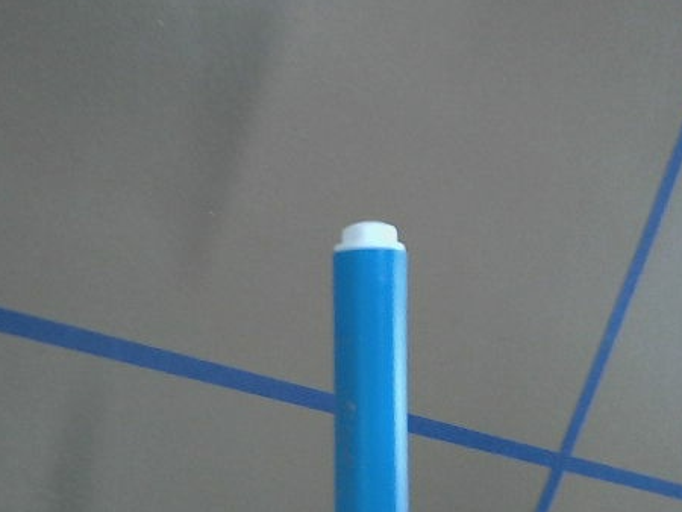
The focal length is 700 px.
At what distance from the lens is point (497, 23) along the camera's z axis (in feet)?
1.187

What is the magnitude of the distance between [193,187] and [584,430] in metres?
0.276

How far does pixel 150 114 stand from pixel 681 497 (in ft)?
1.359

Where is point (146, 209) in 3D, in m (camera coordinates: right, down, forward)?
(-0.084, -0.020, 0.299)

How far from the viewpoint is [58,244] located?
286 millimetres

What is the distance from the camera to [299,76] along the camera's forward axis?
321mm

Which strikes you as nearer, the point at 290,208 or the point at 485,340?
the point at 290,208

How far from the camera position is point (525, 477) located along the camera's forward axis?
0.407 m

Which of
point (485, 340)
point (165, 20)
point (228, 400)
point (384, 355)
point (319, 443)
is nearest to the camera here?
point (384, 355)

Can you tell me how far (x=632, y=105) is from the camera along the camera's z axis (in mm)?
405

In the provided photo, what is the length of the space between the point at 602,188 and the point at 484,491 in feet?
0.604

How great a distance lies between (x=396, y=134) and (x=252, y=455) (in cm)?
17.1

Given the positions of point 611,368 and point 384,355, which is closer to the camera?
point 384,355

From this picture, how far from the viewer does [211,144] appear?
0.308 metres

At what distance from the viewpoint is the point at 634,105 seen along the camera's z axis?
1.330 feet

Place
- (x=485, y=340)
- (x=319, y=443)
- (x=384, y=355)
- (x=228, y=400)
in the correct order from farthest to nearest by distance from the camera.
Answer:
(x=485, y=340) → (x=319, y=443) → (x=228, y=400) → (x=384, y=355)

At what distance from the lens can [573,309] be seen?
0.406 m

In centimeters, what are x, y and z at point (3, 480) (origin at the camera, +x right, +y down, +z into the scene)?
(-14.3, 9.6, 28.6)

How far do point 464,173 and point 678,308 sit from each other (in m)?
0.181

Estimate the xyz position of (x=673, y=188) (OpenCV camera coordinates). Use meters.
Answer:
(0.197, -0.040, 0.426)

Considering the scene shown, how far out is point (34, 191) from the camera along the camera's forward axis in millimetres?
279

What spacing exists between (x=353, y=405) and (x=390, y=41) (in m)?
0.249

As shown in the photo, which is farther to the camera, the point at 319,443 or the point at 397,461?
the point at 319,443
